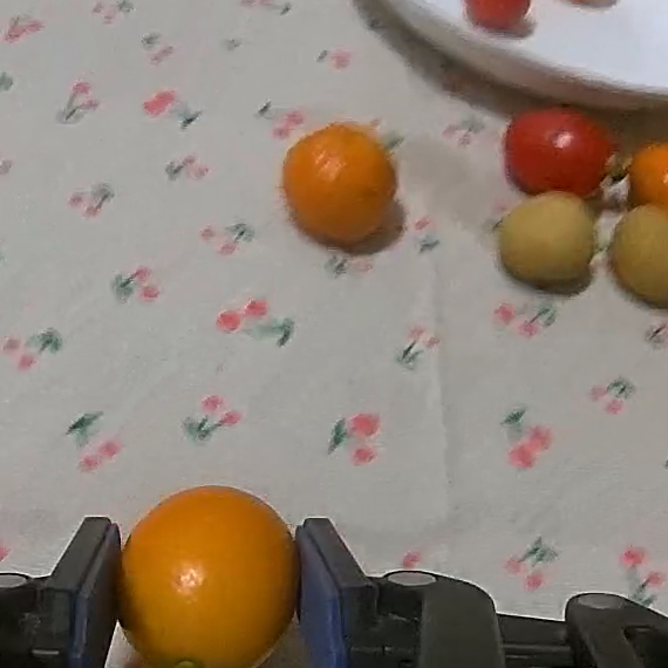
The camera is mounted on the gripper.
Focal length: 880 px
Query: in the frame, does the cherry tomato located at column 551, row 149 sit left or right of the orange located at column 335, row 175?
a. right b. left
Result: a
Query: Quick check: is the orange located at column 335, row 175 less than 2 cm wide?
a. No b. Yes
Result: a
